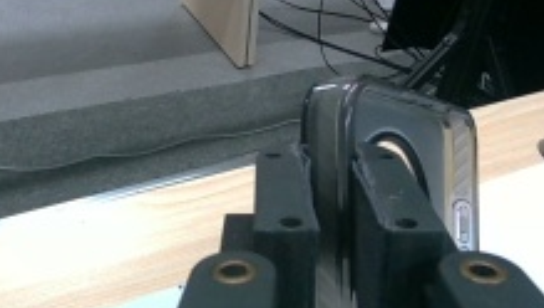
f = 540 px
When you look at this photo, can you tell me which of the two, point column 197, row 70 or point column 366, row 21, is positioned farther away from the camera that took it? Use a full sentence. -> Of the two, point column 197, row 70 and point column 366, row 21, the farther is point column 366, row 21.
How far does the camera sit from point column 408, row 113? Use a full sentence. -> The image puts point column 408, row 113 at a depth of 13 cm.
distance camera point column 358, row 40
Use a full sentence. -> Point column 358, row 40 appears at a camera distance of 199 cm.
For this image, is point column 540, row 28 less than 170 cm away from the camera? Write 1 for yes and 0 for no. -> 1
I want to know how far point column 291, row 113 is from the camera. Tell me briefly. -> The depth of point column 291, row 113 is 162 cm.
Roughly how far is point column 366, row 137 from point column 358, row 40 in the actual scene? Use a full sentence. -> Measured point to point, point column 366, row 137 and point column 358, row 40 are 194 cm apart.
depth from camera for point column 366, row 137
Use a full sentence. -> The image puts point column 366, row 137 at a depth of 12 cm.
